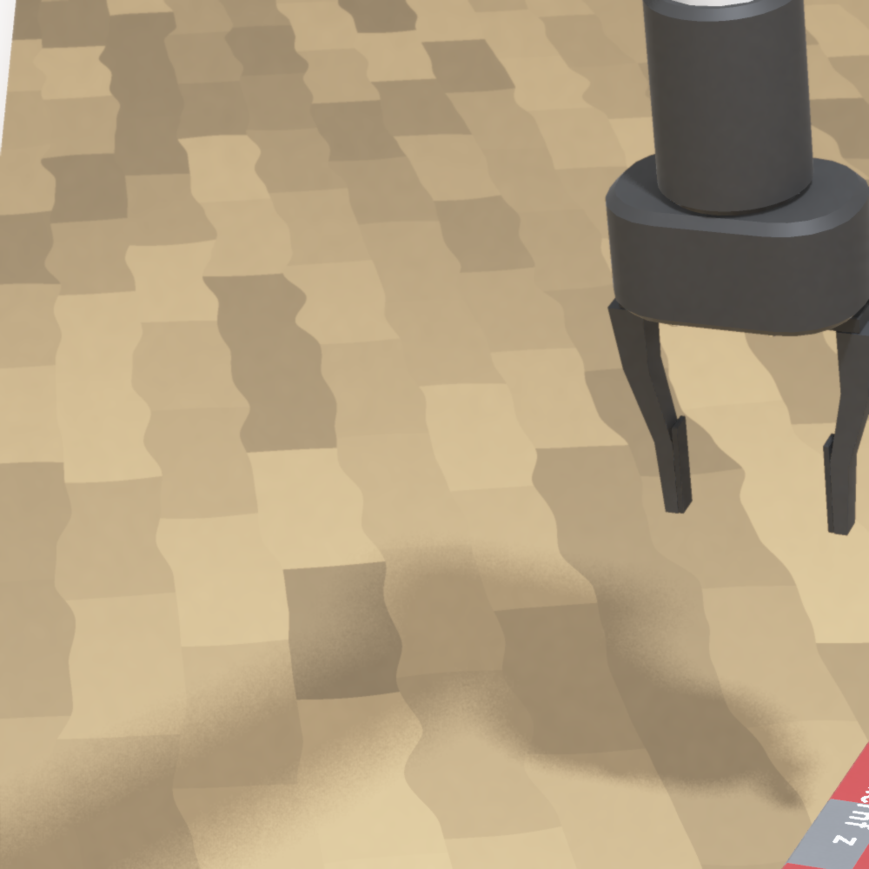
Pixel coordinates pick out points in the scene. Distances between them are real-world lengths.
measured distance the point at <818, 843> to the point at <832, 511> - 0.50 m
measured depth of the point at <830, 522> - 1.23 m
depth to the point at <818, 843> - 0.74 m
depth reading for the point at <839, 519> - 1.23 m
